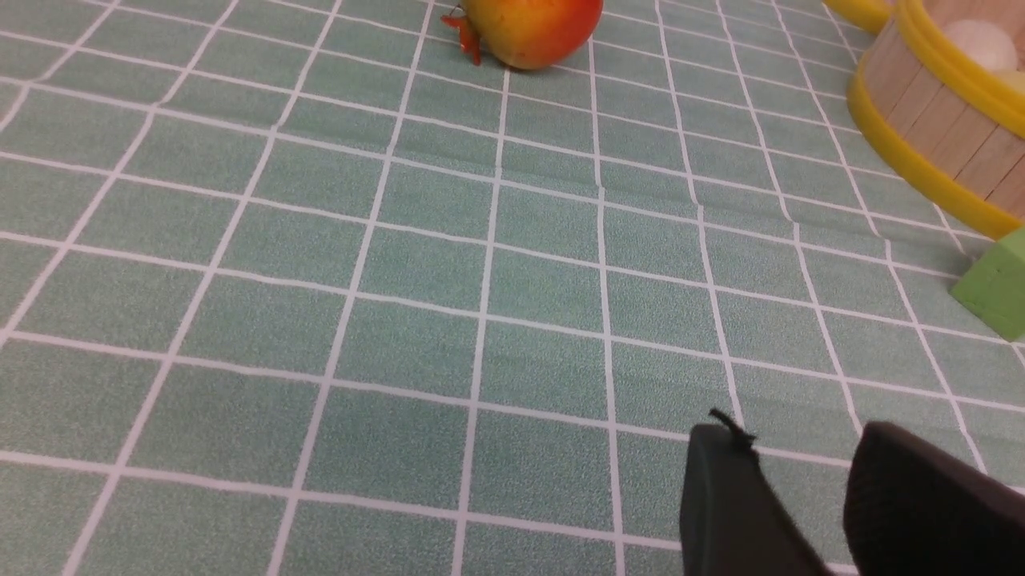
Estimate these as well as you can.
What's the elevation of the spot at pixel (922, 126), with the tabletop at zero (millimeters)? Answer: approximately 29 mm
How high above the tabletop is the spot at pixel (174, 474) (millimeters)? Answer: approximately 0 mm
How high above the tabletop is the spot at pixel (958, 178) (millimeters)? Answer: approximately 19 mm
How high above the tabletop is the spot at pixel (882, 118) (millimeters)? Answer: approximately 16 mm
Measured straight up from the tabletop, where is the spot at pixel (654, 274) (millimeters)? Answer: approximately 0 mm
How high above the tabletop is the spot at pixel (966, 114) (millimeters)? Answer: approximately 48 mm
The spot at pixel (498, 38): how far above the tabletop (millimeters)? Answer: approximately 24 mm
